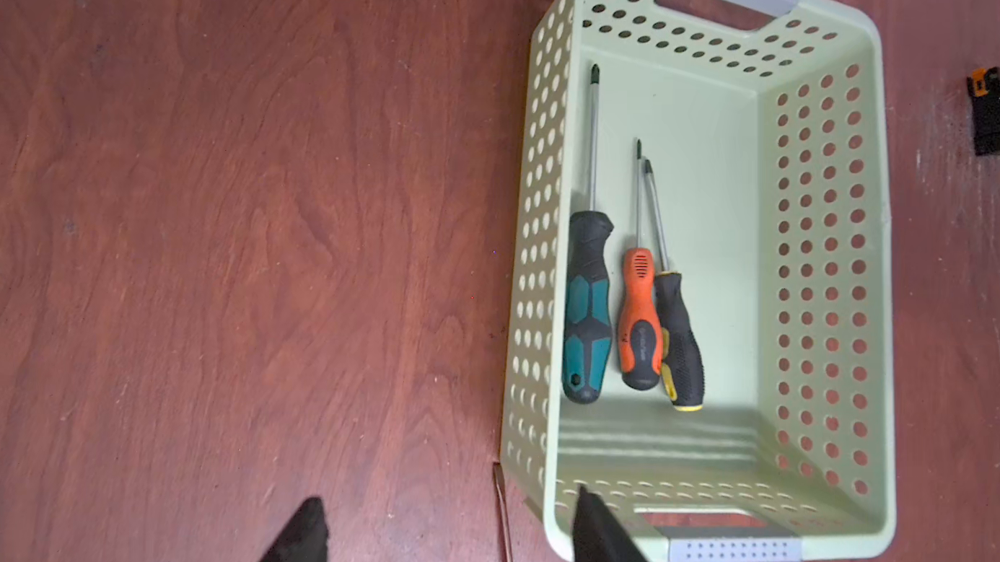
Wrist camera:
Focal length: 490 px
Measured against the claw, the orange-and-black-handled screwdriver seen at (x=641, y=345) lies right.
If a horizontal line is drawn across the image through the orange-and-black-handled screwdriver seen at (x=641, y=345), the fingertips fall below it.
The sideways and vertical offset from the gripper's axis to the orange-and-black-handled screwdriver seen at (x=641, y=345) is 114 mm right and 110 mm down.
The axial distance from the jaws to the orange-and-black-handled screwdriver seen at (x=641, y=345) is 177 mm.
